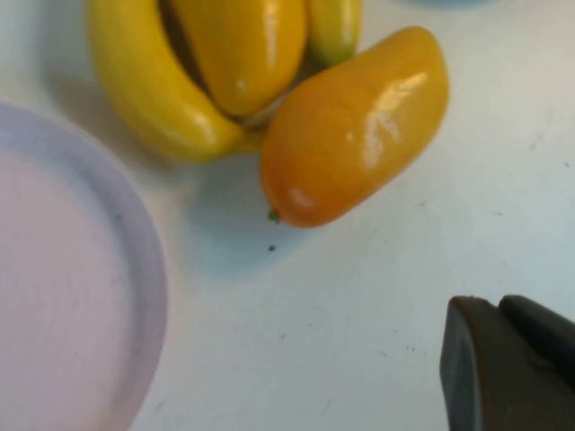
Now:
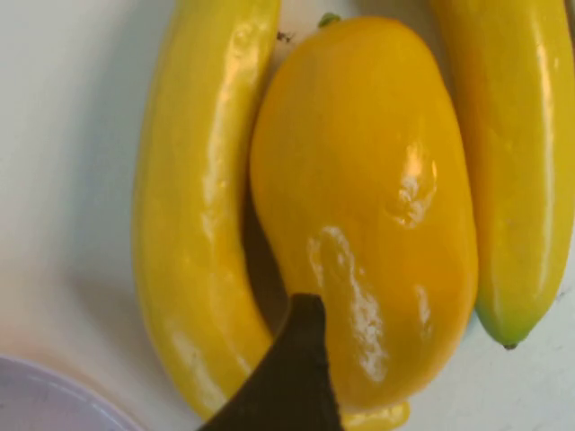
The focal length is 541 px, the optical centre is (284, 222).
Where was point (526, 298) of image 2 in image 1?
[337, 35]
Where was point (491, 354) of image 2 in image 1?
hidden
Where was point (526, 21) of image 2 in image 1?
out of view
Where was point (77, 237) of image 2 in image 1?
[39, 59]
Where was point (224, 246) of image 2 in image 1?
[140, 14]
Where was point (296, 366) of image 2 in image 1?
on the gripper
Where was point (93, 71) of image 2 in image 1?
out of view
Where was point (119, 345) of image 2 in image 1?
[77, 128]
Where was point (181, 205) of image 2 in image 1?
out of view
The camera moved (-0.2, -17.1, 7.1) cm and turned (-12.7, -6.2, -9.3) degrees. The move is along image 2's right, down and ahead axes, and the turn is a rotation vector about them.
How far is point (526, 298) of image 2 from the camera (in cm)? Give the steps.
Match in image 1: (337, 35)
Lens distortion: small
With the camera's turn undone = (337, 35) rotated by (12.7, 6.2, 9.3) degrees = (451, -100)
Disparity in y = -100 - 298 = -398 px
Pixels from centre = -100 - 222 = -322 px
Depth = (focal length * move down - pixels from centre * move ahead) / disparity = (541 * (-17.1) - (-322) * 7.1) / (-398) = (-9251.1 - (-2286.2)) / (-398) = -6964.9 / (-398) = 17.5 cm
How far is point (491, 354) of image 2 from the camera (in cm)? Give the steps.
Match in image 1: hidden, so can't triangulate
Depth ~ 20.5 cm
